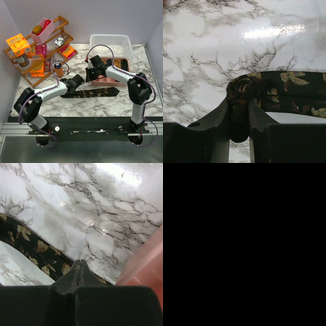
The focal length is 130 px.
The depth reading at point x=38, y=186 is 20.5 centimeters.
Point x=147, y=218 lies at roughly 15.5 centimeters from the camera.
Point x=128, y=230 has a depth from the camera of 16.8 centimeters.
